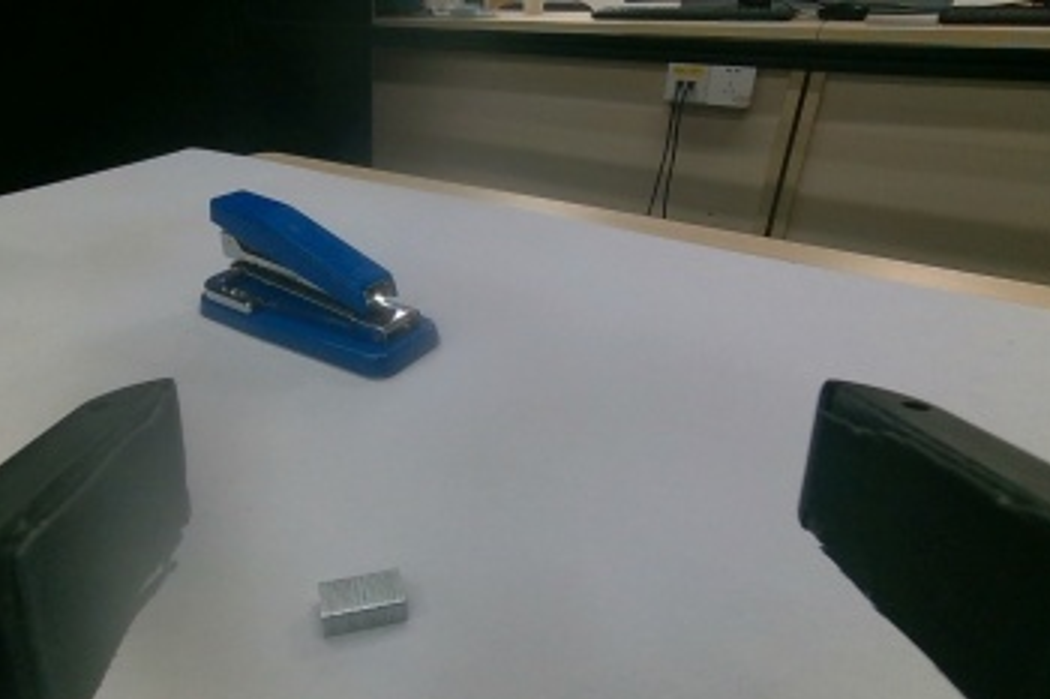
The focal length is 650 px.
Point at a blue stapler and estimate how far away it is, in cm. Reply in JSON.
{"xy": [301, 292], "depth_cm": 32.3}
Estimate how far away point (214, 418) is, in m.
0.270
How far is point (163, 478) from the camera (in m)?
0.082
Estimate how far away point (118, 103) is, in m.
0.952
